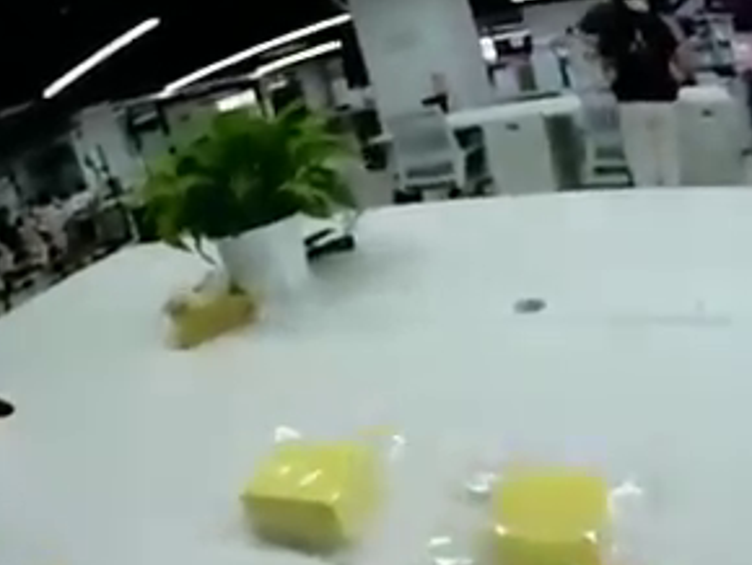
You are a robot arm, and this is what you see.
the yellow silicone block at <312, 493>/the potted plant at <239, 185> closer to camera ... the yellow silicone block
the white pot at <260, 260> width estimate ... 127 mm
